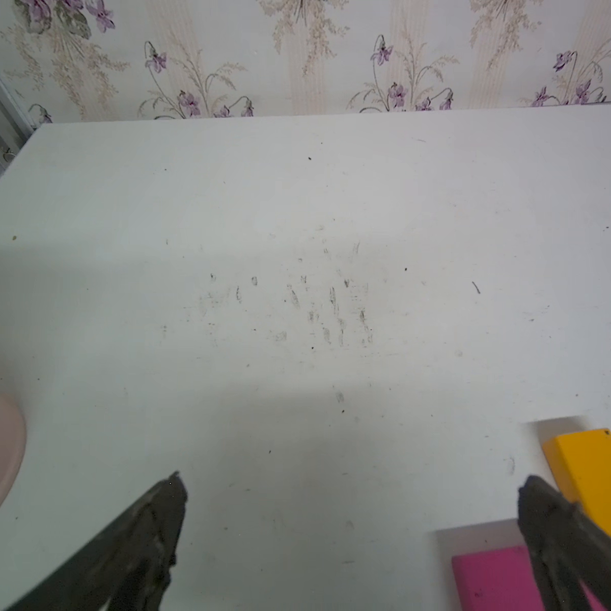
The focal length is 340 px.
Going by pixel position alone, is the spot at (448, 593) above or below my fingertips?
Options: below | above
below

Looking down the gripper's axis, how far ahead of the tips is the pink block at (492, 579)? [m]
0.011 metres

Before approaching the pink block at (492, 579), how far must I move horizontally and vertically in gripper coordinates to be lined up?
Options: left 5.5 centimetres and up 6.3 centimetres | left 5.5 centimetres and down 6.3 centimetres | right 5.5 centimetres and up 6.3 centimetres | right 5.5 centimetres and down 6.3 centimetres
right 5.5 centimetres and down 6.3 centimetres

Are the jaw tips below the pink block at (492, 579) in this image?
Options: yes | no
no

